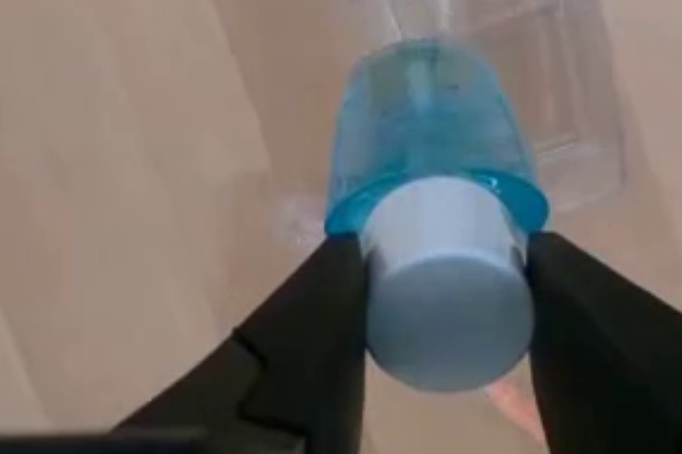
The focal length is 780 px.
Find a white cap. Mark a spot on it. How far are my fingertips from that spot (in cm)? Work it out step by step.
Where the fingertips would meet: at (453, 269), depth ≈ 10.9 cm
White cap: at (447, 308), depth ≈ 9.5 cm
Forward = object depth - fingertip depth = 9.5 - 10.9 = -1.4 cm
Right of the fingertips ≈ -0.2 cm
Down from the fingertips ≈ 0.2 cm
Total distance = sqrt(forward^2 + right^2 + down^2) = sqrt((-1.4)^2 + (-0.2)^2 + 0.2^2) = 1.4 cm
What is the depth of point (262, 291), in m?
0.325
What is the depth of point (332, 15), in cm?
30.6
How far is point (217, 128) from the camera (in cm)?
31.8
